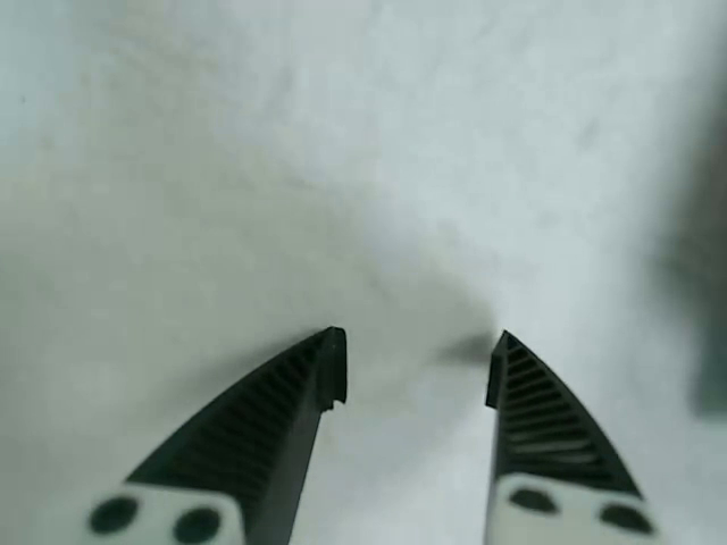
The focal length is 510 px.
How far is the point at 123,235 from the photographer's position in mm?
118

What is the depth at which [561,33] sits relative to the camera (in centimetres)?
11.5

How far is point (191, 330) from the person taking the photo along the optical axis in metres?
0.121

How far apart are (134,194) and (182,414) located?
0.173ft

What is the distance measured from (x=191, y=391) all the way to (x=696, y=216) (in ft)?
0.413

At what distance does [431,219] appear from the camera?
0.119 meters

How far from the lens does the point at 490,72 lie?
0.116m

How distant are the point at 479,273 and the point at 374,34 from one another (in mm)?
59

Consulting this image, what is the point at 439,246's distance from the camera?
0.393ft

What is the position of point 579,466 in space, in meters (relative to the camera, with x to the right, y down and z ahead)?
(0.033, 0.031, 0.083)

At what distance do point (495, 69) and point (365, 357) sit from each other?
72 millimetres

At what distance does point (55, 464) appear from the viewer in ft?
0.400

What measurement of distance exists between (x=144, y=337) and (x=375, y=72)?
8.1 cm

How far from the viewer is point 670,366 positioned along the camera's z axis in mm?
124

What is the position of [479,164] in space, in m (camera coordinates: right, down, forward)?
(0.024, -0.025, 0.118)

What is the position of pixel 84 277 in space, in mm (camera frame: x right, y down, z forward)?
(-67, 1, 119)

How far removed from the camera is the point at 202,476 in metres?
0.083

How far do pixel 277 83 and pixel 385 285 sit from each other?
52mm
